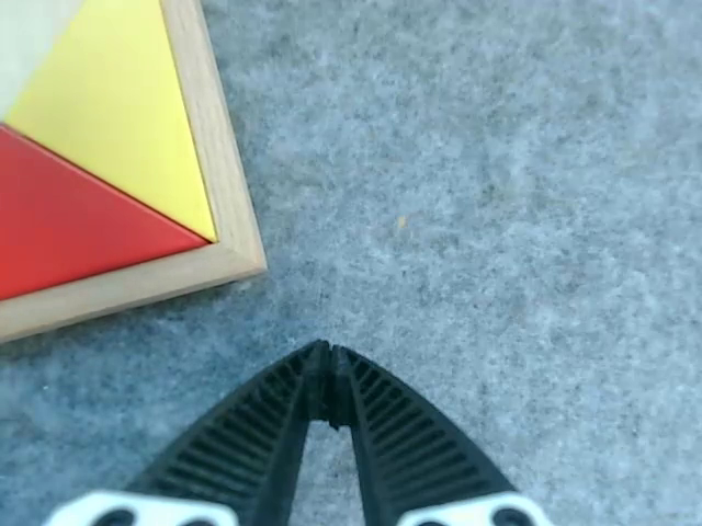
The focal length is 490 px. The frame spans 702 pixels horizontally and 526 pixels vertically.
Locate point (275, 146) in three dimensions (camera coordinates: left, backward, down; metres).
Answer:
(0.026, -0.145, -0.034)

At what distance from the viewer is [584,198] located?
0.144 m

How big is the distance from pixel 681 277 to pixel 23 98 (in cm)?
19.0

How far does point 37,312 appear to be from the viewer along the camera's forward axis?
0.423ft

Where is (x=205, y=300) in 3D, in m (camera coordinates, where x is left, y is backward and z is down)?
(0.044, -0.138, 0.011)

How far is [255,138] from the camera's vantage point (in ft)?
0.476

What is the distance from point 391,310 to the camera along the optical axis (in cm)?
13.9

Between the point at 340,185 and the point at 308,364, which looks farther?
the point at 340,185

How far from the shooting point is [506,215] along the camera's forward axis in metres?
0.143

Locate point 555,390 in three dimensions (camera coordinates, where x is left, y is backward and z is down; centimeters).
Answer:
(-5.3, -13.7, 3.5)

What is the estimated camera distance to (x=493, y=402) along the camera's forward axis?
0.447 feet

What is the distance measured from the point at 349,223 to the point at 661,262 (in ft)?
0.294

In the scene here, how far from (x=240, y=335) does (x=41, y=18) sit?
0.113 metres

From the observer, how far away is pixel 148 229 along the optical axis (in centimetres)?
13.1

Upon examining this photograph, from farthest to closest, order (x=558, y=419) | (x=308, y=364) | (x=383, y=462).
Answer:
1. (x=558, y=419)
2. (x=308, y=364)
3. (x=383, y=462)

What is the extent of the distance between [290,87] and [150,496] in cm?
11.4

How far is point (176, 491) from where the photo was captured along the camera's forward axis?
0.259 ft

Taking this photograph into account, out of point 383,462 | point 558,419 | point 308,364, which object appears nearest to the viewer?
point 383,462

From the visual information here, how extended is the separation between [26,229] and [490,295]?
0.126 meters

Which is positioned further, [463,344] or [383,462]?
[463,344]

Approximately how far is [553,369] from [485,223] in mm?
45

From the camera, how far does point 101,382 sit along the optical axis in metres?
0.135

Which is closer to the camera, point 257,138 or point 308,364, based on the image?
point 308,364
